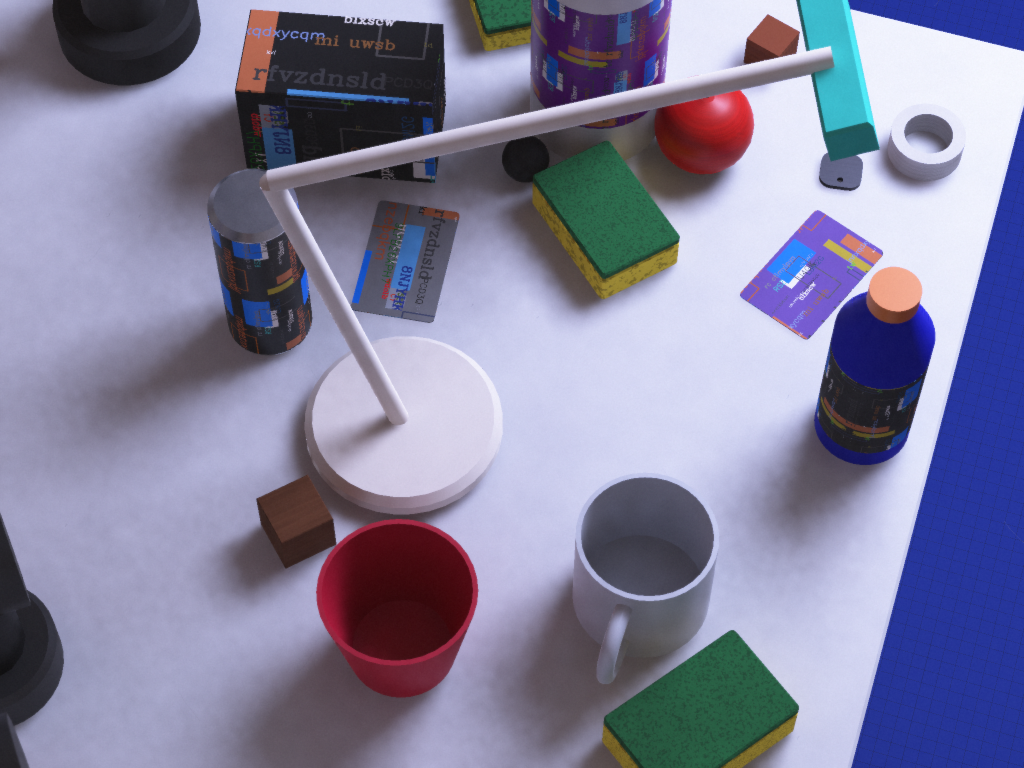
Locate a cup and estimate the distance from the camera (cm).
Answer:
[398,604], 144.9 cm

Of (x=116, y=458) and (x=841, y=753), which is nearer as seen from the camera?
(x=841, y=753)

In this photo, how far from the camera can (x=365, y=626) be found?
4.729ft

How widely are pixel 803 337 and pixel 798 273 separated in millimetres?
48

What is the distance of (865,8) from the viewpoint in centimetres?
254.4

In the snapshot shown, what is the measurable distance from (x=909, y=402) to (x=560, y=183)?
27.5cm

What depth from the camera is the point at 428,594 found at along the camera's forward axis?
143.9 cm

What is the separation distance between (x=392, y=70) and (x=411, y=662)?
15.85 inches

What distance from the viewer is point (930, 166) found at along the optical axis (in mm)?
1596

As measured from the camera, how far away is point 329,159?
4.151 feet

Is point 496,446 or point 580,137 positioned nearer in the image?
point 496,446

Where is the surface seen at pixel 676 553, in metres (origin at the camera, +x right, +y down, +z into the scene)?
(0.098, 0.101, 1.466)

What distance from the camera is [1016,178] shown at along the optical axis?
2.435 metres

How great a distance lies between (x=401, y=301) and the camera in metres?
1.560

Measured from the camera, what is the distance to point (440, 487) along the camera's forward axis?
1.473 m

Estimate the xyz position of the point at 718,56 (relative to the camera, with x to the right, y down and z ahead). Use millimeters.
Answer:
(140, -221, 1661)

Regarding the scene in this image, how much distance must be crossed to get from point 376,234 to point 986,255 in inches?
38.30

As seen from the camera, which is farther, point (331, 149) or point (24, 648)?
point (331, 149)
